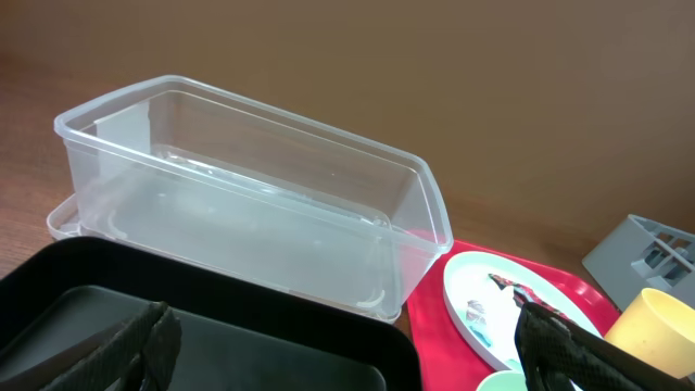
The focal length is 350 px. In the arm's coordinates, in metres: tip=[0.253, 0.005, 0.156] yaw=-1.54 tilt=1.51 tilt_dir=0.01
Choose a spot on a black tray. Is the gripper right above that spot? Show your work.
Black tray: at (218, 337)
Where the gripper would land: below the picture
Gap right in the picture: about -0.044 m
Gap up in the picture: about 0.107 m
Picture right, in the arm's axes = (cos(yaw), sin(yaw)) = (cos(-1.54), sin(-1.54)) = (0.031, -1.000)
Picture up, in the arm's axes = (-sin(yaw), cos(yaw)) = (1.000, 0.031)
Move = gap right * picture right + gap up * picture up = -0.044 * (0.031, -1.000) + 0.107 * (1.000, 0.031) = (0.106, 0.047) m
Target = tip + move = (0.253, 0.005) + (0.106, 0.047) = (0.359, 0.052) m
Length of the move = sqrt(0.106^2 + 0.047^2) = 0.116 m
Lined up (within 0.02 m)? 0.116 >= 0.02, so no
